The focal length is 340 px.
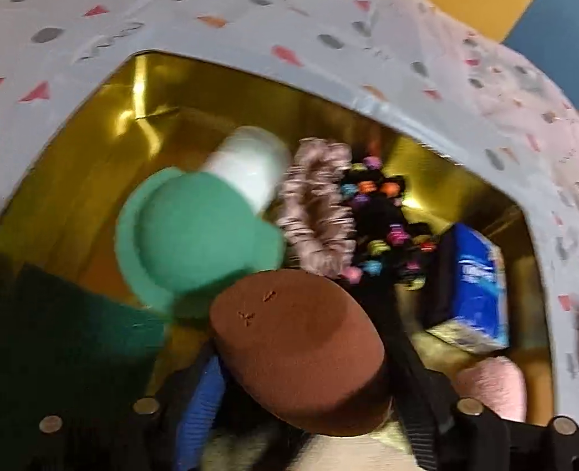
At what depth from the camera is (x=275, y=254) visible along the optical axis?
151 millimetres

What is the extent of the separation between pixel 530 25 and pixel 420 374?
40.02 inches

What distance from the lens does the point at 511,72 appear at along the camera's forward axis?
0.582 metres

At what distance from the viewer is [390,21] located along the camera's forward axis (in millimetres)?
420

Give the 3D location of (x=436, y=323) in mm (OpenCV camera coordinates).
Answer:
(83, 50, 177)

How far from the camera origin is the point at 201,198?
137 millimetres

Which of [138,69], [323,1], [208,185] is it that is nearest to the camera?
[208,185]

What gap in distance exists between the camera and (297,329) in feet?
0.336

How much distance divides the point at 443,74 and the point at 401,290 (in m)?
0.408

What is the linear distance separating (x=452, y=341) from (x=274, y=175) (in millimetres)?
142

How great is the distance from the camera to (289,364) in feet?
0.313

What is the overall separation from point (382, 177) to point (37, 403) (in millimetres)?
198

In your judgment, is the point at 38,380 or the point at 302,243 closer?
the point at 38,380

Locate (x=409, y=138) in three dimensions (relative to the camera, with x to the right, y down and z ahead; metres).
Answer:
(0.071, -0.059, 0.190)

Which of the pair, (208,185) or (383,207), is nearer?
(208,185)

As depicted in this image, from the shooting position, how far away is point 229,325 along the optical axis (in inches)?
4.23

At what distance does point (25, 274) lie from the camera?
110mm

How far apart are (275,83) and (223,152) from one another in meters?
0.058

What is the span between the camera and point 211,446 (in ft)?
0.406

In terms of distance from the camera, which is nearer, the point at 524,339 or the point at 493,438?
the point at 493,438

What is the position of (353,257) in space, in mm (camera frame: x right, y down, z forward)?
(31, 11, 166)

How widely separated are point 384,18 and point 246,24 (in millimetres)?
254

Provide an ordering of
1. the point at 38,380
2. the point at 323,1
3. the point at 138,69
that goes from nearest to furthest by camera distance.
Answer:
the point at 38,380
the point at 138,69
the point at 323,1
